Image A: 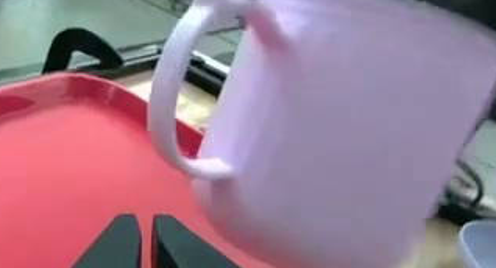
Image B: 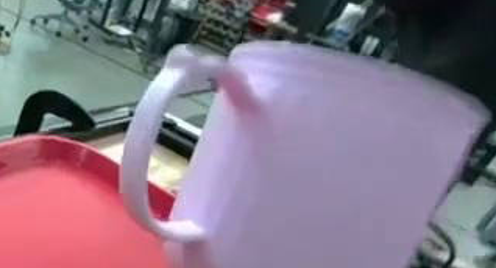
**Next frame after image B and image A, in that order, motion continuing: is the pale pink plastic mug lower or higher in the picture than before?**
higher

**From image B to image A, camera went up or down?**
down

